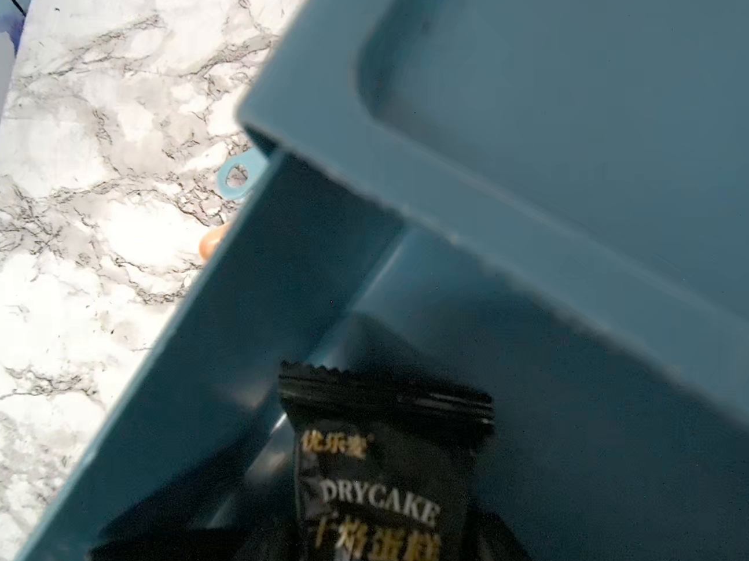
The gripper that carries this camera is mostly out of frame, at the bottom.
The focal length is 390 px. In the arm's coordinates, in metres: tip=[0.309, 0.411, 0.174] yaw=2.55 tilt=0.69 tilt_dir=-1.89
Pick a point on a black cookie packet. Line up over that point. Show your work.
Black cookie packet: pixel (384, 487)
Going straight down, the gripper lands at: (371, 542)
Error right in the image ≈ 0.007 m
Error up in the image ≈ 0.015 m
Image right, in the arm's axes = (cos(yaw), sin(yaw)) = (cos(2.55), sin(2.55)) = (-0.830, 0.558)
Image up, in the arm's axes = (-sin(yaw), cos(yaw)) = (-0.558, -0.830)
Move = error right * image right + error up * image up = 0.007 * (-0.830, 0.558) + 0.015 * (-0.558, -0.830) = (-0.014, -0.009) m
Goal = tip + move = (0.309, 0.411) + (-0.014, -0.009) = (0.295, 0.402) m
Length of the move = sqrt((-0.014)^2 + (-0.009)^2) = 0.017 m
Already lined up (within 0.02 m)? 0.017 < 0.02, so yes
